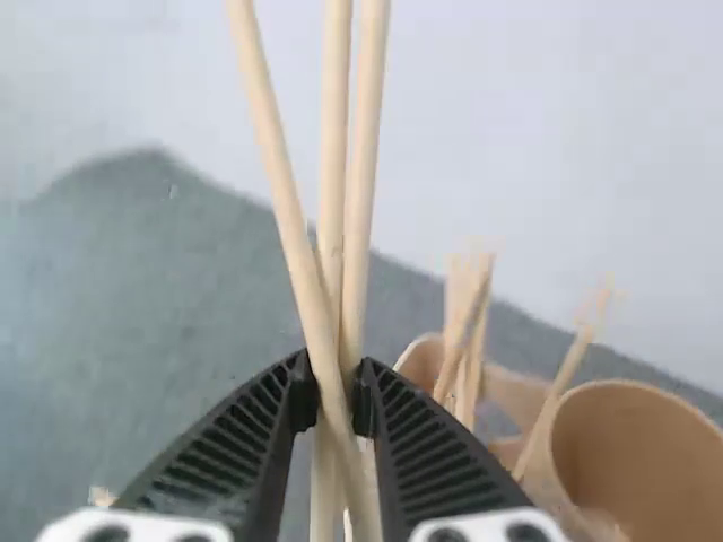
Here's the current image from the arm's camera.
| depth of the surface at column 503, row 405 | 44 centimeters |
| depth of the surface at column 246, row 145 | 58 centimeters |
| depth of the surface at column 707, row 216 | 37 centimeters |
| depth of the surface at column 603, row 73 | 36 centimeters |
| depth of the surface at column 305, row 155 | 54 centimeters |
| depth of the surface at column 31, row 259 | 58 centimeters |
